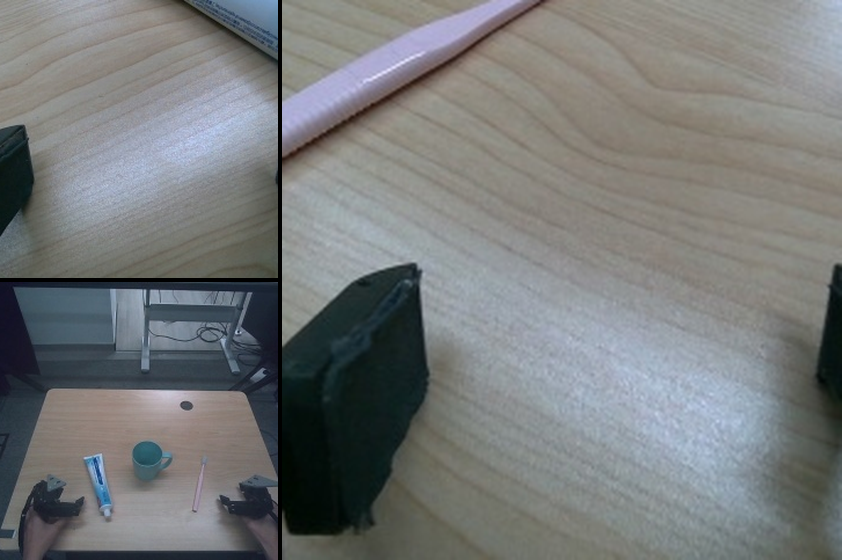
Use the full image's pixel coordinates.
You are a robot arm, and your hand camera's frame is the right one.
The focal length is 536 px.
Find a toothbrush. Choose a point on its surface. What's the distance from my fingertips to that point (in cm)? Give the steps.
Where the fingertips would meet: pixel (617, 295), depth: about 11.2 cm
Toothbrush: pixel (302, 107), depth: about 13.0 cm
Forward = object depth - fingertip depth = 13.0 - 11.2 = 1.8 cm
Right of the fingertips: about -7.6 cm
Down from the fingertips: about -4.5 cm
Distance = sqrt(forward^2 + right^2 + down^2) = sqrt(1.8^2 + (-7.6)^2 + (-4.5)^2) = 9.0 cm
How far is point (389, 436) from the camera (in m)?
0.07
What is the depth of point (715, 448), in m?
0.10
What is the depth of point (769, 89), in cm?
14.0
